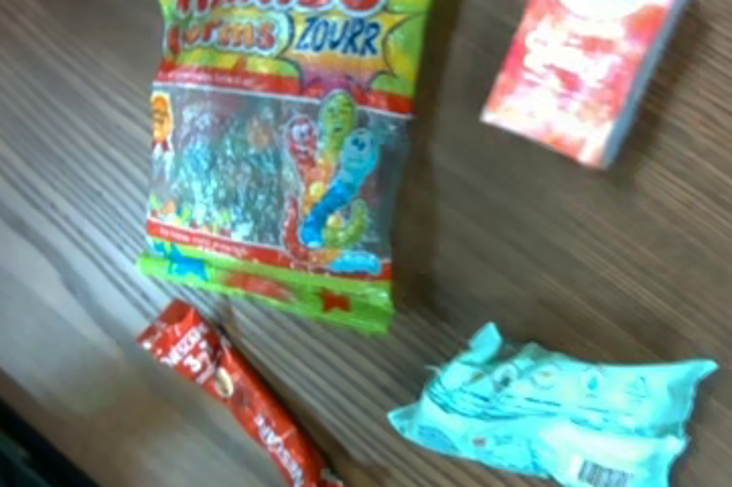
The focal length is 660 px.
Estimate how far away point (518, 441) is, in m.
0.280
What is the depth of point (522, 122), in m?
0.257
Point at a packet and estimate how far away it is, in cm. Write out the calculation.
Position in the image: (532, 412)
Endpoints: (456, 359), (682, 451)
Size in the image = √((682 - 456)² + (451 - 359)²) = 244 px
True size ≈ 10.1 cm
Depth = focal length × true size / size in the image = 660 × 10.1 / 244 = 27.3 cm
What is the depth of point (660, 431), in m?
0.264
